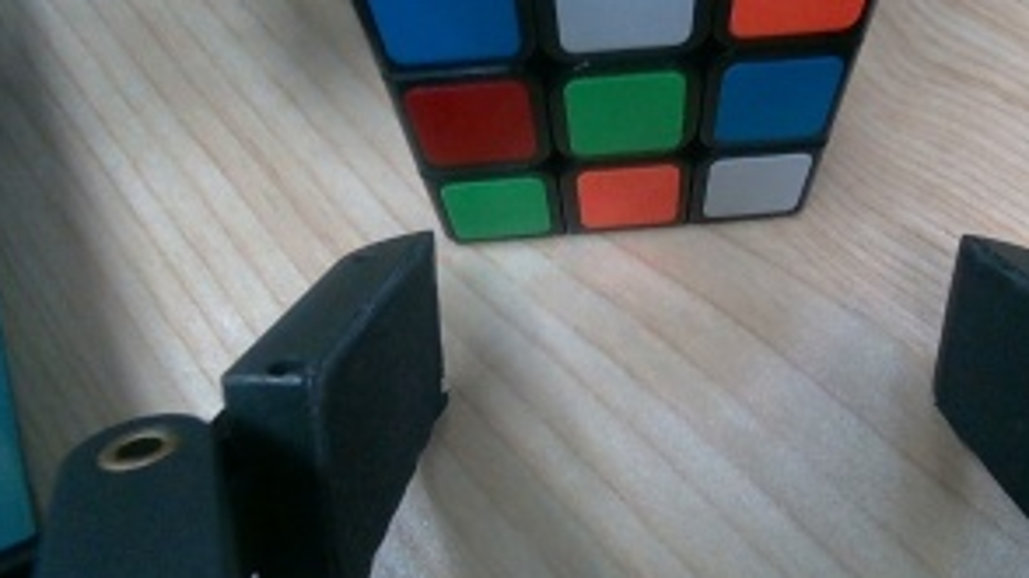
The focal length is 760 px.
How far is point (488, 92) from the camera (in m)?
0.088
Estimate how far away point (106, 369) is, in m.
0.109
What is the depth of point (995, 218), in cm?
11.8
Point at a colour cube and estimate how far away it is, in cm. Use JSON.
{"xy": [617, 26], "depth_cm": 8.0}
